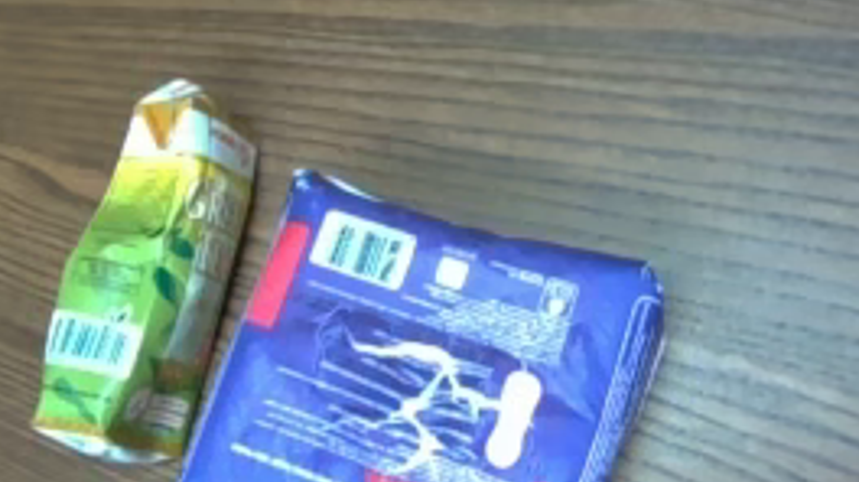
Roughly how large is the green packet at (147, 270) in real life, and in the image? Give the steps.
True span ~ 14.0 cm
Endpoints: (99, 457), (196, 85)
Span in pixels = sqrt((196 - 99)**2 + (457 - 85)**2) = 384 px
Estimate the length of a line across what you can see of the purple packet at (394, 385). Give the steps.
True span ~ 12.5 cm
Endpoints: (239, 326), (611, 467)
Span in pixels = sqrt((611 - 239)**2 + (467 - 326)**2) = 398 px
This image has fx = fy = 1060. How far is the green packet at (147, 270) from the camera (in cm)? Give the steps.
Depth = focal length * true span / span in pixels = 1060 * 14.0 / 384 = 38.6 cm
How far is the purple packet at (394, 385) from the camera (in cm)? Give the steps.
Depth = focal length * true span / span in pixels = 1060 * 12.5 / 398 = 33.3 cm
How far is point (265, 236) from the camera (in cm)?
42.4
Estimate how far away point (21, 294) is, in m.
0.46
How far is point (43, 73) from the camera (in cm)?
47.8
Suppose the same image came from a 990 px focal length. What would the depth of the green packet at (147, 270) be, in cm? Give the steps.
Depth = focal length * true span / span in pixels = 990 * 14.0 / 384 = 36.1 cm
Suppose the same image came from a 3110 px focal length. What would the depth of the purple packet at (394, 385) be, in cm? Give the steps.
Depth = focal length * true span / span in pixels = 3110 * 12.5 / 398 = 97.7 cm
